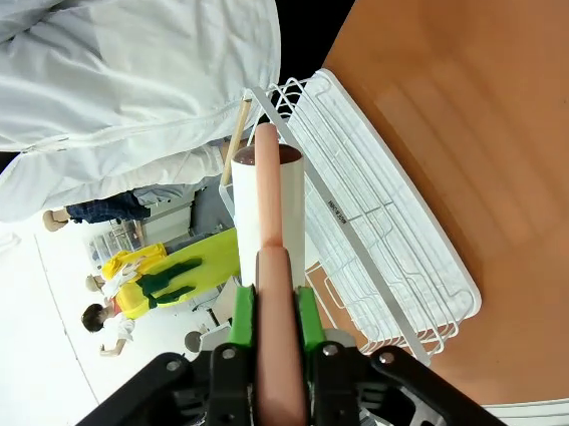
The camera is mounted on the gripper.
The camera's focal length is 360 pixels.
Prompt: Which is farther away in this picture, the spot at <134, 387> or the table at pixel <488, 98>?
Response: the table at pixel <488, 98>

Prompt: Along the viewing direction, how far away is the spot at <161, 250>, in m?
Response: approx. 3.499 meters

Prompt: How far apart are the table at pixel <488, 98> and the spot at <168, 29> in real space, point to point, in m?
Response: approx. 0.443 meters

